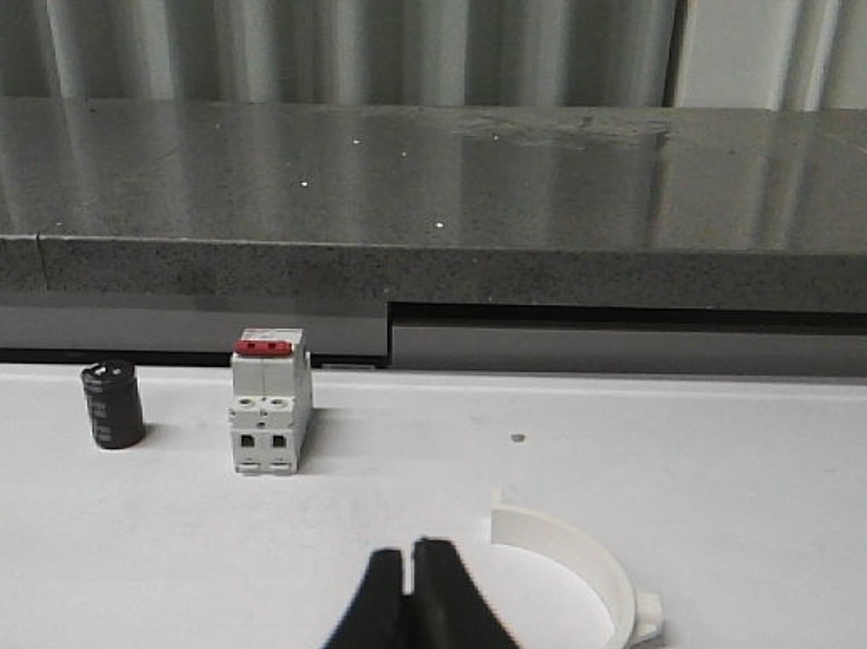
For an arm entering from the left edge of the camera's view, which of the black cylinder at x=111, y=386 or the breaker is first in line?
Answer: the black cylinder
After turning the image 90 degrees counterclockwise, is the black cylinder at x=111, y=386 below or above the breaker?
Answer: below
